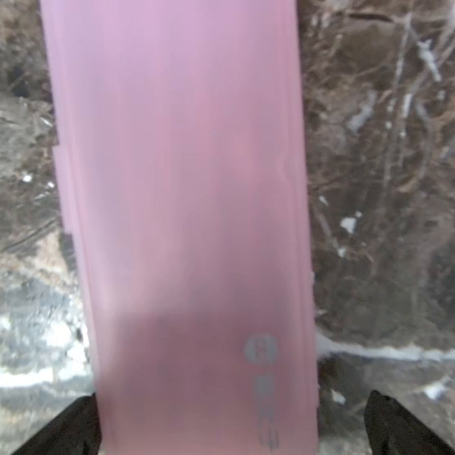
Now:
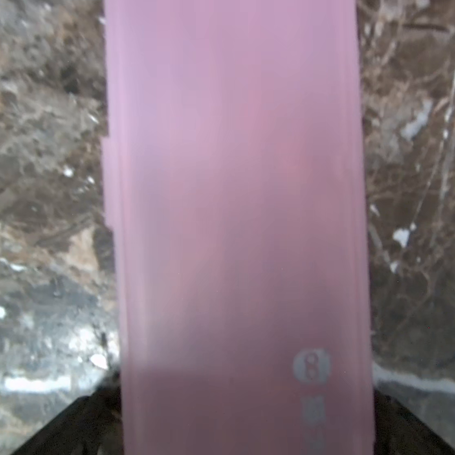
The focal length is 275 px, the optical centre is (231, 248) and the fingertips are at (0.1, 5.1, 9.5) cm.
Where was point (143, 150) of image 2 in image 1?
[95, 158]
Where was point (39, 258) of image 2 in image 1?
[8, 264]
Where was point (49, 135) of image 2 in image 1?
[3, 141]
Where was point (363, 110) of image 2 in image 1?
[309, 106]
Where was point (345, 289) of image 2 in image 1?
[288, 279]
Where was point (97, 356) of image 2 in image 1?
[74, 349]
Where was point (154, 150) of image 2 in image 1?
[105, 157]
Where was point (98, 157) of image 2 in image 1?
[53, 163]
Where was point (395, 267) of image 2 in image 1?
[343, 252]
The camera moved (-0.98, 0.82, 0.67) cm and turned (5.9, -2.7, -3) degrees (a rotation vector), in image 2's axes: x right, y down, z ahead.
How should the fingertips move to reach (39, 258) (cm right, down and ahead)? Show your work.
Match in image 1: (8, 264)
Lens distortion: small
Without the rotation = (8, 264) rotated by (-5.9, 2.7, 3) degrees = (26, 280)
Disparity in y = 280 - 258 = 22 px
Pixels from centre = 280 - 248 = 32 px
Depth = (focal length * move down - pixels from centre * move ahead) / disparity = (275 * 0.82 - 32 * 0.67) / 22 = (225.5 - 21.44) / 22 = 204.06 / 22 = 9.3 cm
Right of the camera = (x - centre x) * depth / focal length = (39 - 231) * 9.3 / 275 = -6.5 cm
Down from the camera = (y - centre y) * depth / focal length = (258 - 248) * 9.3 / 275 = 0.3 cm
Offset = (right, down, depth) - fingertips = (-6.5, 0.3, 9.3) - (0.1, 5.1, 9.5) = (-6.6, -4.8, -0.2) cm
Between the fingers? no
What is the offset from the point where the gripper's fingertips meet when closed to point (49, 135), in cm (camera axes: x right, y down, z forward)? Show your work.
Match in image 1: (3, 141)
Lens distortion: small
Without the rotation = (3, 141) rotated by (-5.9, 2.7, 3) degrees = (36, 165)
Disparity in y = 165 - 135 = 30 px
Pixels from centre = 165 - 248 = -83 px
Depth = (focal length * move down - pixels from centre * move ahead) / disparity = (275 * 0.82 - (-83) * 0.67) / 30 = (225.5 - (-55.61)) / 30 = 281.11 / 30 = 9.4 cm
Right of the camera: about -6.2 cm
Down from the camera: about -3.6 cm
Offset = (right, down, depth) - fingertips = (-6.2, -3.6, 9.4) - (0.1, 5.1, 9.5) = (-6.3, -8.7, -0.1) cm
Between the fingers? no
